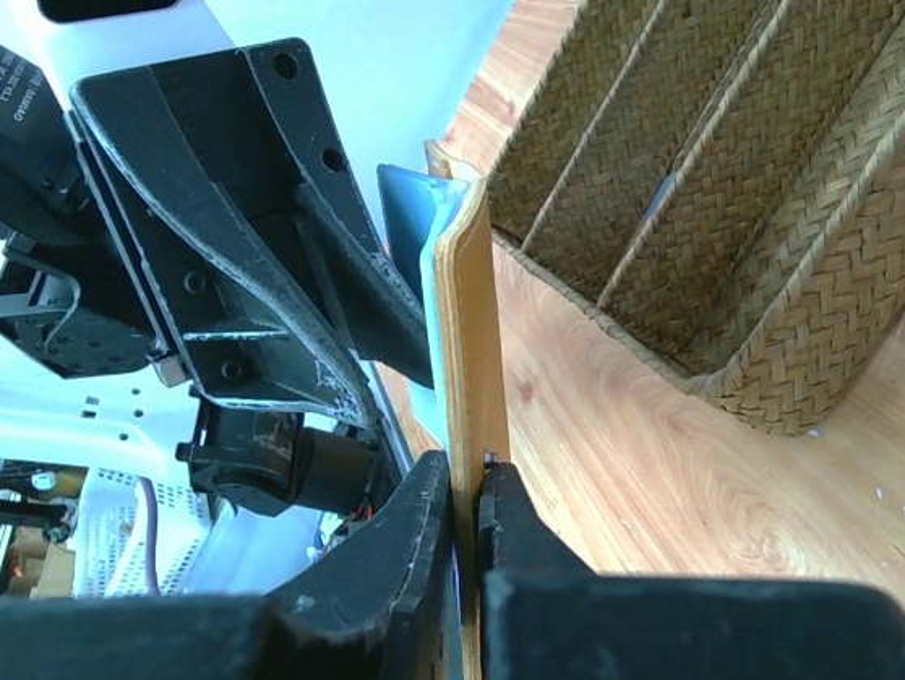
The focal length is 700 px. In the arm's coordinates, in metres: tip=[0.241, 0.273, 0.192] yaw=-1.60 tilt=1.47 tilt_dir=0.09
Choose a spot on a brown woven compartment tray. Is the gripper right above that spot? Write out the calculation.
Brown woven compartment tray: at (746, 252)
Spot straight below the gripper: (871, 597)
Gap right in the picture ≈ -0.010 m
Gap up in the picture ≈ 0.161 m
Picture right, in the arm's axes = (cos(yaw), sin(yaw)) = (cos(-1.60), sin(-1.60)) = (-0.029, -1.000)
Picture up, in the arm's axes = (-sin(yaw), cos(yaw)) = (1.000, -0.029)
Move = gap right * picture right + gap up * picture up = -0.010 * (-0.029, -1.000) + 0.161 * (1.000, -0.029) = (0.161, 0.005) m
Target = tip + move = (0.241, 0.273) + (0.161, 0.005) = (0.402, 0.278) m
Distance to move = sqrt(0.161^2 + 0.005^2) = 0.161 m
Lined up (within 0.02 m)? 0.161 >= 0.02, so no
